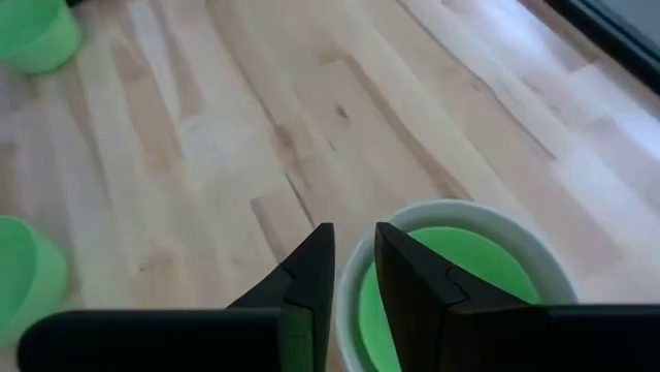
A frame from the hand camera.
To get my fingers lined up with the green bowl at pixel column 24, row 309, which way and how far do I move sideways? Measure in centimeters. 26.0 cm to the left.
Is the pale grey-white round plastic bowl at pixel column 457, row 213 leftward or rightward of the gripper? Right.
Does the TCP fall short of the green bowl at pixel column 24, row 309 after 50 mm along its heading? Yep.
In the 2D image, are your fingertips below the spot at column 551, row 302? Nope.
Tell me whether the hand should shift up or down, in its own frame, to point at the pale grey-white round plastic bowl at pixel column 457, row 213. Down.
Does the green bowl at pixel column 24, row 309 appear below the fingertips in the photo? Yep.
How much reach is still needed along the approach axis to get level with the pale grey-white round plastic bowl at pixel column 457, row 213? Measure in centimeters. 12.0 cm.
